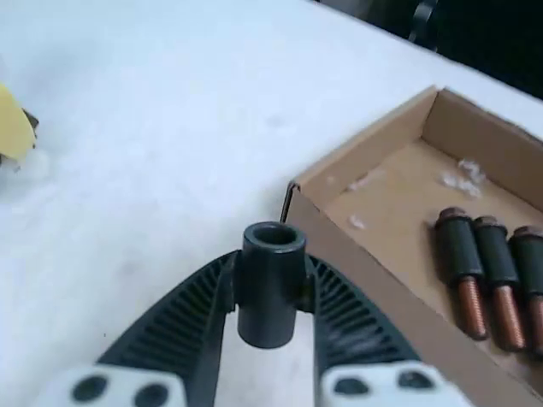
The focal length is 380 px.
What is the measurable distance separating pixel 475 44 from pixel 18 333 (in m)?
0.721

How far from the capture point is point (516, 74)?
61.8 centimetres

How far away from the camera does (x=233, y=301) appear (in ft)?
0.406

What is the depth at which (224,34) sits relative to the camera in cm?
37.9

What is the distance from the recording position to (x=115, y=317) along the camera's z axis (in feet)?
0.598

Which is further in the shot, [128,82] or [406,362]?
[128,82]

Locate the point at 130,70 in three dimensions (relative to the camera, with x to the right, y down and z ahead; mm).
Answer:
(-116, -109, 321)

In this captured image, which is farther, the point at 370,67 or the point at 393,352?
the point at 370,67

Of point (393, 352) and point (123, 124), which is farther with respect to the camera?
point (123, 124)

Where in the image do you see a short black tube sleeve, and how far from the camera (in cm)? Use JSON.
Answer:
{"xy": [269, 301], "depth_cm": 12.2}

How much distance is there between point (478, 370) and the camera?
0.502 ft

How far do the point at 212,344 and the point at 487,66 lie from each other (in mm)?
710

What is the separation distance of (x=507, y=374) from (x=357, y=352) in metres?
0.097

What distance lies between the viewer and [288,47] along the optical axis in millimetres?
375

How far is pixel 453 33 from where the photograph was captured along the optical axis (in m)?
0.649

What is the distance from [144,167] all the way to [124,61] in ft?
0.431

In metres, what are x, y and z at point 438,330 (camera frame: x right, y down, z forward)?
(0.069, 0.053, 0.159)

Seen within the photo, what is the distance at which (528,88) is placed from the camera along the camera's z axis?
0.618 meters
